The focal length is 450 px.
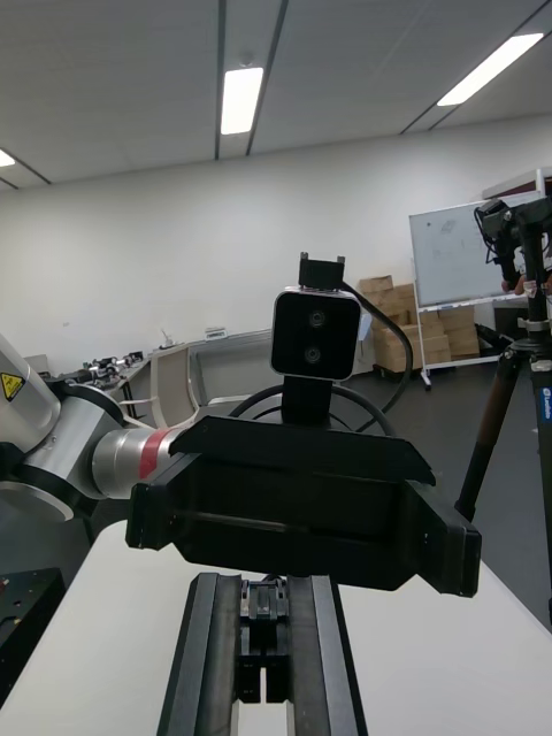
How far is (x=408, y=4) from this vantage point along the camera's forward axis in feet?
8.95

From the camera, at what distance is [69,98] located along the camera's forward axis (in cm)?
308.6

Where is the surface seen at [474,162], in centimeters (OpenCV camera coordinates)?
(227.4, -229.7, 497.5)

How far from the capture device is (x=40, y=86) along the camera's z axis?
288.5 centimetres

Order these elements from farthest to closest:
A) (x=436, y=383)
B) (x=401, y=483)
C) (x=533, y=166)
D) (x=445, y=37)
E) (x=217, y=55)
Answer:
(x=533, y=166) > (x=436, y=383) > (x=445, y=37) > (x=217, y=55) > (x=401, y=483)

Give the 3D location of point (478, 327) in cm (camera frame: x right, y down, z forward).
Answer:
(232.1, -46.7, 499.1)

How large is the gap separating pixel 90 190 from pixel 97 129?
1.14 m

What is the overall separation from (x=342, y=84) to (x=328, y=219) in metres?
1.45

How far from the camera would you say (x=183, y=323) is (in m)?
4.87

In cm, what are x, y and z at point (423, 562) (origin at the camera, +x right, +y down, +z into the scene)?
(5.6, 7.1, 16.4)

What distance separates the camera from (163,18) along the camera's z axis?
8.085 ft

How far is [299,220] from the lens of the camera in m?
4.87

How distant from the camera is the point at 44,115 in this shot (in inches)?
128.05

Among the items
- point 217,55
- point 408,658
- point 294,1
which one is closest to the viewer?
point 408,658

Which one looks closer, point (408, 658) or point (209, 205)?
point (408, 658)

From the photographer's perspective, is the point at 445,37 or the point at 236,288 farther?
the point at 236,288

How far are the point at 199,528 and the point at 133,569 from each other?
0.77 metres

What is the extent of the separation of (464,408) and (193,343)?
270.1cm

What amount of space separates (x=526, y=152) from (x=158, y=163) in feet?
13.31

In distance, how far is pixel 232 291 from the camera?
4.88 metres

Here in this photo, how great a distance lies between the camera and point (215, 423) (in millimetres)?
206

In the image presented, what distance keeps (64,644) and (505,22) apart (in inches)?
166.29
